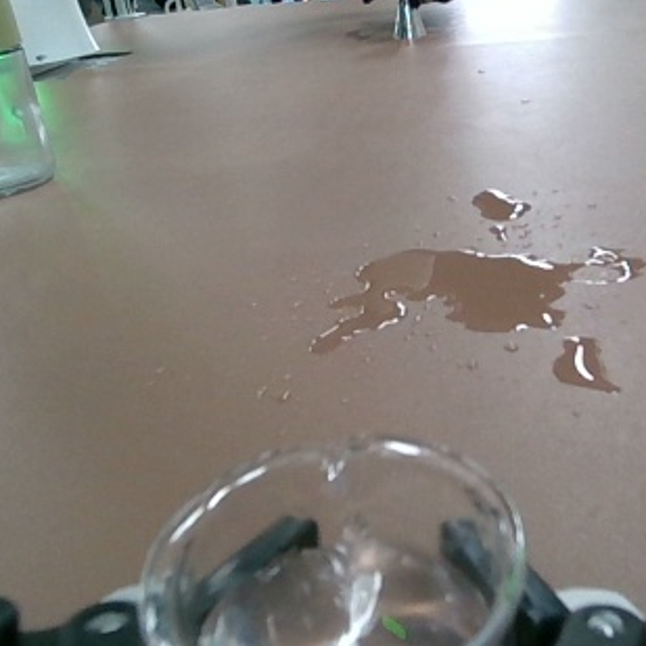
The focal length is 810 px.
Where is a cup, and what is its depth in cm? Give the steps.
Location: (333, 592)
Endpoints: (143, 593), (521, 593)
Size in the image = 521 - 143 = 378 px
Physical size ~ 5.8 cm
Depth = focal length * physical size / size in the image = 810 * 5.8 / 378 = 12.4 cm
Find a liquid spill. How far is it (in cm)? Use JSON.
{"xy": [578, 368], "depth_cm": 25.4}
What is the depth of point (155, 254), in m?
0.381
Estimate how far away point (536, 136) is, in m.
0.516
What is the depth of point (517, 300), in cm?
30.3
